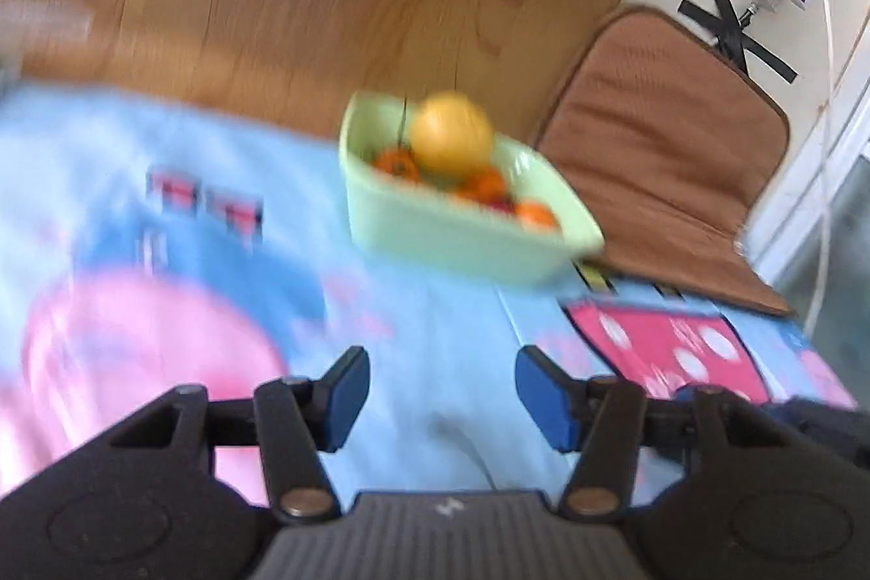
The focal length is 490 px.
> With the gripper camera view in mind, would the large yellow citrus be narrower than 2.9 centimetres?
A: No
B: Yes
A
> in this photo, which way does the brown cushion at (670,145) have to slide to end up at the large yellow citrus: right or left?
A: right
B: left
B
